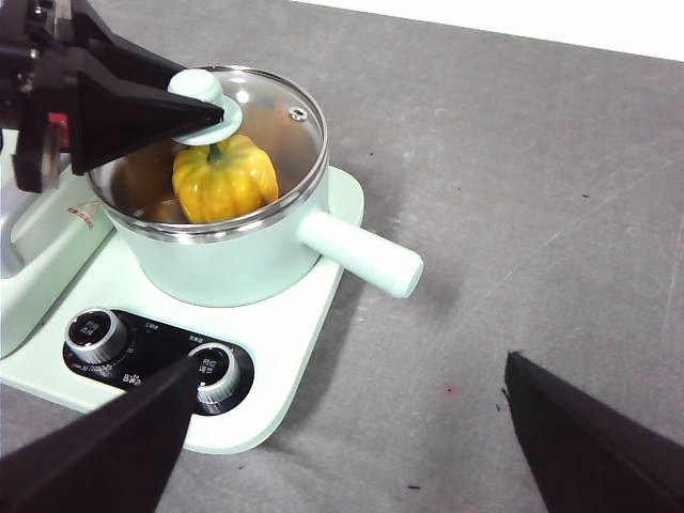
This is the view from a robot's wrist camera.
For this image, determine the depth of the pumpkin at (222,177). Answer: 36.2 centimeters.
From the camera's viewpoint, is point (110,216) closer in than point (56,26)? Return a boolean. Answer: False
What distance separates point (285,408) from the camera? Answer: 31.9 centimeters.
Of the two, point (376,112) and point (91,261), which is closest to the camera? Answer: Point (91,261).
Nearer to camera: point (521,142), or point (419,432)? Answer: Point (419,432).
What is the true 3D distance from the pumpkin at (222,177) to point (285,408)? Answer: 17.3 centimeters.
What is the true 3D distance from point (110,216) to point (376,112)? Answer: 36.3 centimeters.
